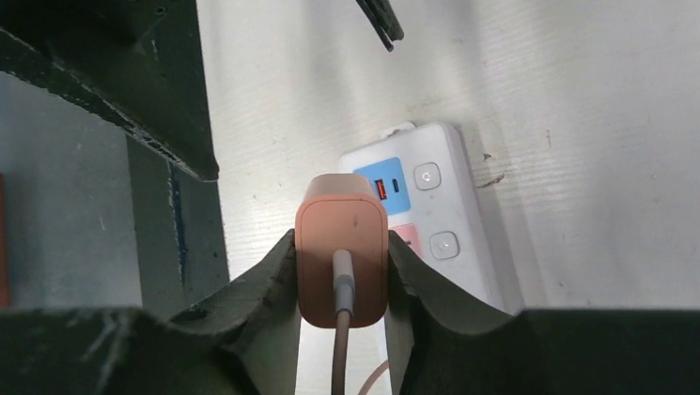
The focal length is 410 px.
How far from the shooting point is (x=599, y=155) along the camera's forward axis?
21.8 cm

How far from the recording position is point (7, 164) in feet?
1.859

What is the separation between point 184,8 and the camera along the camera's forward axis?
0.376 metres

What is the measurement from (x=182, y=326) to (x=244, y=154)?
0.953 ft

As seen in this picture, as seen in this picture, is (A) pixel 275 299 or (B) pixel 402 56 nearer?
(A) pixel 275 299

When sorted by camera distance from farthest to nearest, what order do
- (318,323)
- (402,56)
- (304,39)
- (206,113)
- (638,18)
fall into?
(206,113), (304,39), (402,56), (638,18), (318,323)

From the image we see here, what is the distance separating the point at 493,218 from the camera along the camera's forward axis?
9.70 inches

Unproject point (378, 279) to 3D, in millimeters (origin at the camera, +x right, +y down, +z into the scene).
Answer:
(8, 24, 118)

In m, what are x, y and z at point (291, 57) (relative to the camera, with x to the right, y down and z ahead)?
(-0.046, -0.111, 0.318)

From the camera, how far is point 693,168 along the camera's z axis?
19.9 cm

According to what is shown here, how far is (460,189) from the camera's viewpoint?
230 mm

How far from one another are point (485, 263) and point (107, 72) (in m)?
0.205

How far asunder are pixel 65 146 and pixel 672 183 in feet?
1.921

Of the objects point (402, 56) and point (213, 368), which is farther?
point (402, 56)

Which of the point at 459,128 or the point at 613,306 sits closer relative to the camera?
the point at 613,306

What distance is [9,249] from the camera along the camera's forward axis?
0.567 m

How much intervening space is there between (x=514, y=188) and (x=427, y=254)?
0.065 m

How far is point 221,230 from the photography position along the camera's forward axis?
35.9 centimetres

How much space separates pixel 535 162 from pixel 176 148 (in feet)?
0.628

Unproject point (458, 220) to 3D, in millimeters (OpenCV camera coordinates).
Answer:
(61, 13, 229)

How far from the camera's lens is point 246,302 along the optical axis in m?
0.082

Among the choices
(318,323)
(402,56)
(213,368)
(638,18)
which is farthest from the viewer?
(402,56)

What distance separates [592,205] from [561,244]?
27 mm
